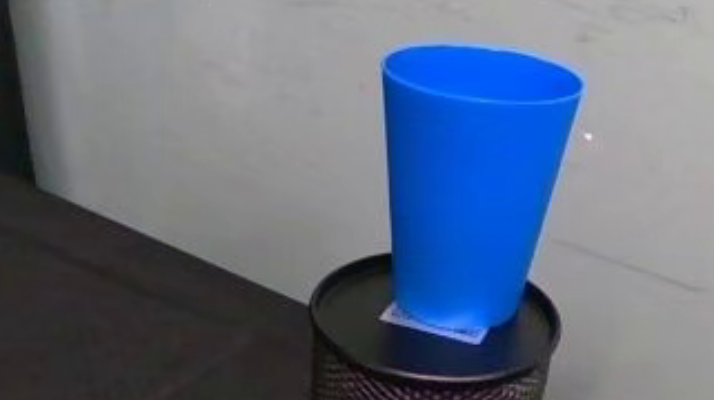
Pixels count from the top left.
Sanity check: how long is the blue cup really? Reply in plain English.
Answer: Around 9.9 centimeters, longest side.
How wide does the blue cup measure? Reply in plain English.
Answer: That'd be about 5.1 centimeters.
